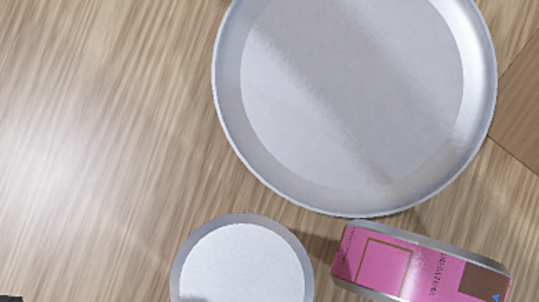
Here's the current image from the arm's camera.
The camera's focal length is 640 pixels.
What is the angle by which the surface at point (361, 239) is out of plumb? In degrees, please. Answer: About 29 degrees.
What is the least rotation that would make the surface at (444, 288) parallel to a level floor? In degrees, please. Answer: About 1 degree.
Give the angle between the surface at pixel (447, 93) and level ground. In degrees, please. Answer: About 0 degrees.
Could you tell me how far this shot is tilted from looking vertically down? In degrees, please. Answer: About 7 degrees.
